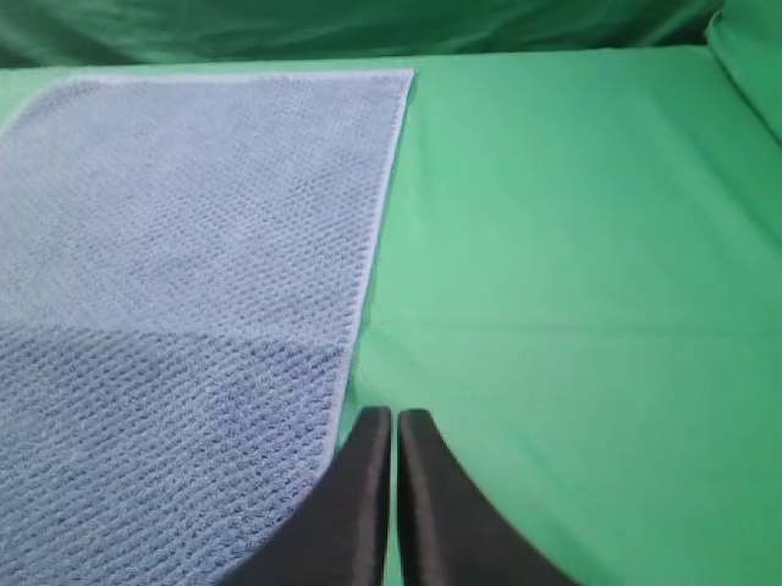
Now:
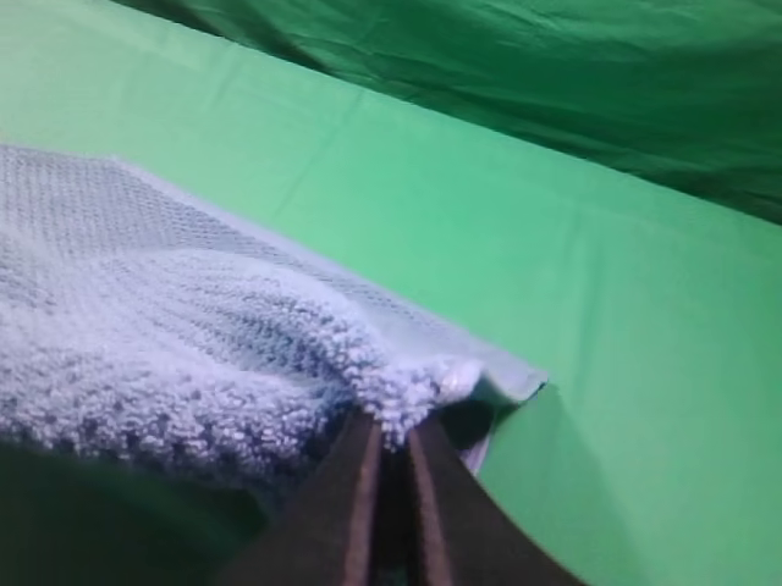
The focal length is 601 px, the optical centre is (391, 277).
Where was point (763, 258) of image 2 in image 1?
[548, 81]
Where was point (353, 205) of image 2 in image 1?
[206, 139]
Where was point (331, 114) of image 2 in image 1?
[171, 89]
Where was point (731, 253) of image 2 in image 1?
[523, 85]
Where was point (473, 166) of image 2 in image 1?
[303, 89]
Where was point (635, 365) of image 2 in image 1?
[471, 169]
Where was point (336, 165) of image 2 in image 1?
[184, 118]
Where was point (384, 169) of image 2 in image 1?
[227, 110]
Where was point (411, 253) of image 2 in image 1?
[265, 155]
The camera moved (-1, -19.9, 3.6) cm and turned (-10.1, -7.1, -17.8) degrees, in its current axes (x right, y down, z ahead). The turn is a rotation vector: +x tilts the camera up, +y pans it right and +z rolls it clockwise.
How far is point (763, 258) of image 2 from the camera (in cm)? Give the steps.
In image 1: (548, 81)
Lens distortion: small
With the camera's turn undone = (548, 81) rotated by (10.1, 7.1, 17.8) degrees = (722, 23)
Shift in y = 23 - 258 = -235 px
Pixels from centre = 23 - 277 = -254 px
Depth = (focal length · move down - pixels from centre · move ahead) / shift = (601 · (-19.9) - (-254) · 3.6) / (-235) = (-11959.9 - (-914.4)) / (-235) = -11045.5 / (-235) = 47.0 cm
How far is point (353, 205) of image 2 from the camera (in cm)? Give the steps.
In image 1: (206, 139)
Lens distortion: small
With the camera's turn undone = (206, 139) rotated by (10.1, 7.1, 17.8) degrees = (344, -13)
Shift in y = -13 - 205 = -218 px
Pixels from centre = -13 - 277 = -290 px
Depth = (focal length · move down - pixels from centre · move ahead) / shift = (601 · (-19.9) - (-290) · 3.6) / (-218) = (-11959.9 - (-1044)) / (-218) = -10915.9 / (-218) = 50.1 cm
